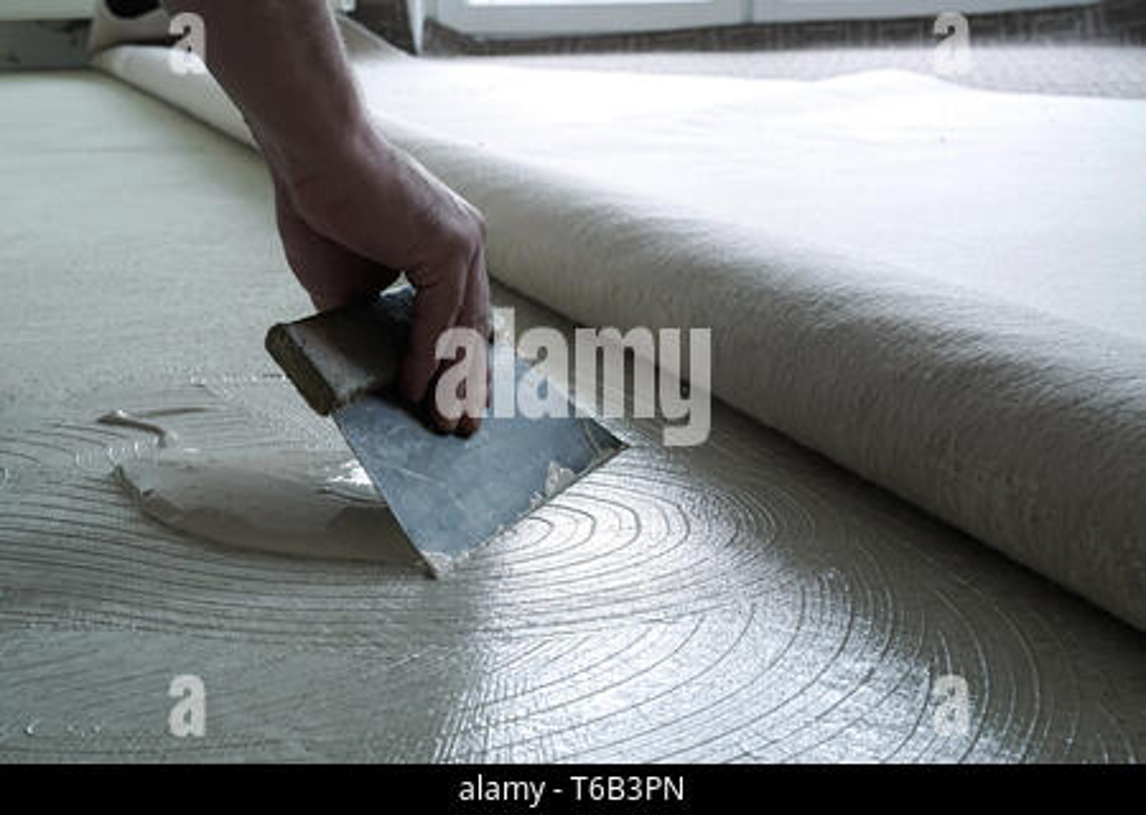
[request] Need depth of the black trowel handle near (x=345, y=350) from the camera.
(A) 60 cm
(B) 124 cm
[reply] (B)
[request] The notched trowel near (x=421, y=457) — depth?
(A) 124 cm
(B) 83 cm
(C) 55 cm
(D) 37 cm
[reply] (A)
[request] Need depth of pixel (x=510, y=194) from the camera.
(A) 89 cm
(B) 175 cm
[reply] (B)
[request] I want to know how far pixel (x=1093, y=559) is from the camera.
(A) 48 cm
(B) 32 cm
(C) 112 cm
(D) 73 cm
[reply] (C)
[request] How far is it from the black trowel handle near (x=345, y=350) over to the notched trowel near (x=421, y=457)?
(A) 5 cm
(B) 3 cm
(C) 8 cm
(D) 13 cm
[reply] (C)
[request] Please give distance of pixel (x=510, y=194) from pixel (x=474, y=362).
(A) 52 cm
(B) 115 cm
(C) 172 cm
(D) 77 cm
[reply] (A)
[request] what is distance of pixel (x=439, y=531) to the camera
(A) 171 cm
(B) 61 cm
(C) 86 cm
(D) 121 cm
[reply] (D)
